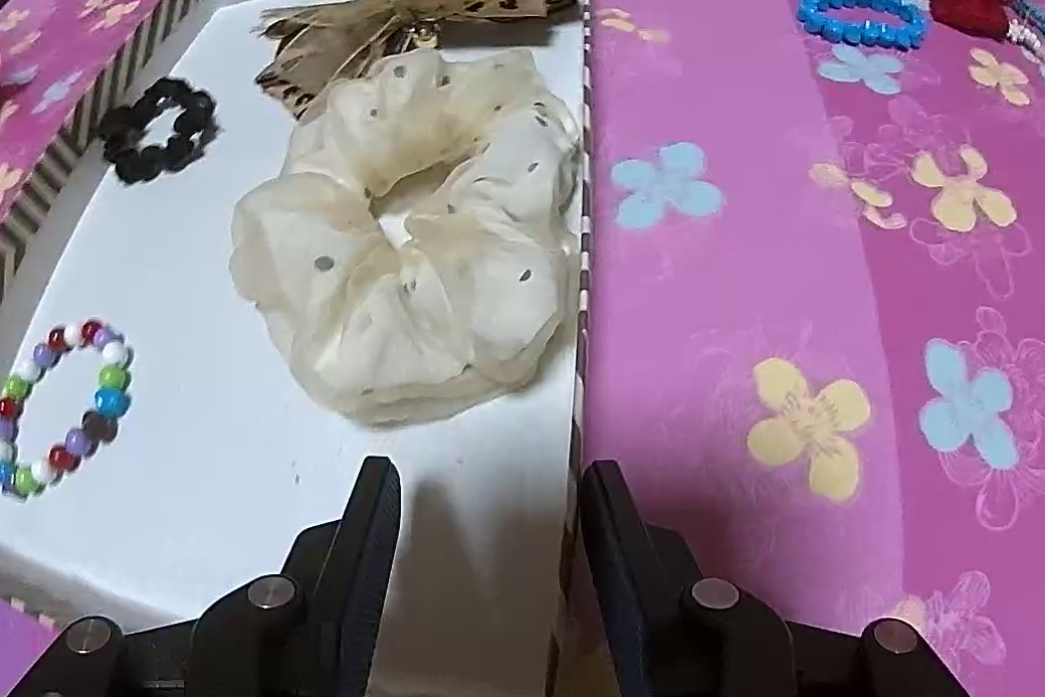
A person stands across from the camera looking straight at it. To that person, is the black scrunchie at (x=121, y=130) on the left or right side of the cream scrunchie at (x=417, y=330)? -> right
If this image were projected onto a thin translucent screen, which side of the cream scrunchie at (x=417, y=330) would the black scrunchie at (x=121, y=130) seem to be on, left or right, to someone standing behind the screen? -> right
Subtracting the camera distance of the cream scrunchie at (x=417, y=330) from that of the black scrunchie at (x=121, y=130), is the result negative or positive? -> positive
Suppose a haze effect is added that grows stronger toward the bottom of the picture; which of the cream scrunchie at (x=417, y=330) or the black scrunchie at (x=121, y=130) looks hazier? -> the cream scrunchie
